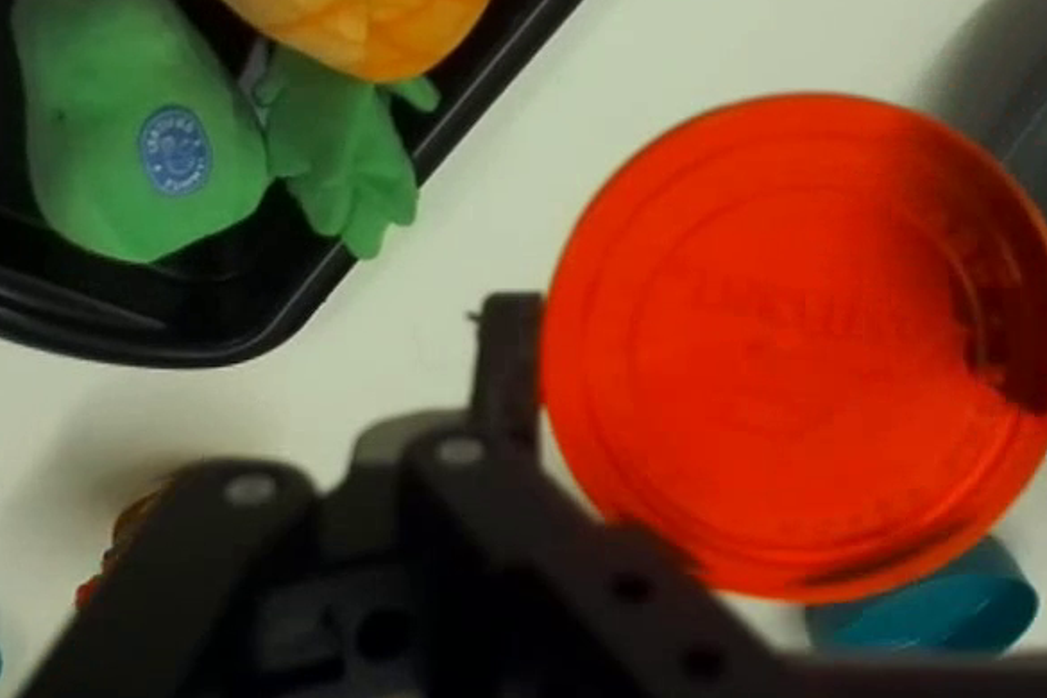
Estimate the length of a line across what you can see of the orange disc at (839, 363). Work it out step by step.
True size ≈ 6.5 cm
Edge pixels: (594, 196), (1023, 489)
Size in pixels = sqrt((1023 - 594)^2 + (489 - 196)^2) = 520 px
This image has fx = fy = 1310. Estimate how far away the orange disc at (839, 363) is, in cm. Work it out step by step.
Depth = focal length * true size / size in pixels = 1310 * 6.5 / 520 = 16.4 cm
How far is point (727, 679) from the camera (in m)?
0.09
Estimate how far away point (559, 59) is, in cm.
42.1
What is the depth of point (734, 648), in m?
0.09
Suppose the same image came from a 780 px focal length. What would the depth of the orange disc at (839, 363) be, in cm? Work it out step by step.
Depth = focal length * true size / size in pixels = 780 * 6.5 / 520 = 9.8 cm
